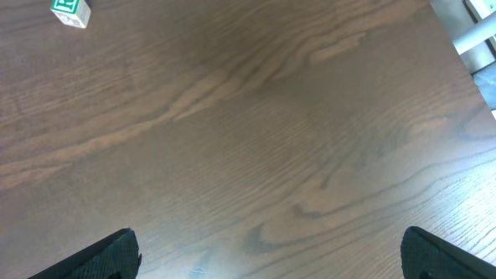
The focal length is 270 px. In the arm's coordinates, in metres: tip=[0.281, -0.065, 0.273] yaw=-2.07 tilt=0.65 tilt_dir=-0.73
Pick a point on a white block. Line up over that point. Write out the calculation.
White block: pixel (71, 19)
Spot straight below the gripper: (229, 217)
Error right in the image ≈ -0.221 m
Error up in the image ≈ 0.254 m
Image right, in the arm's axes = (cos(yaw), sin(yaw)) = (cos(-2.07), sin(-2.07)) = (-0.479, -0.878)
Image up, in the arm's axes = (-sin(yaw), cos(yaw)) = (0.878, -0.479)
Move = error right · image right + error up · image up = -0.221 · (-0.479, -0.878) + 0.254 · (0.878, -0.479) = (0.329, 0.072) m
New position = tip + move = (0.281, -0.065) + (0.329, 0.072) = (0.610, 0.007) m
Distance to move = √(0.329² + 0.072²) = 0.337 m
Lined up to begin with (within 0.02 m)? 0.337 ≥ 0.02, so no
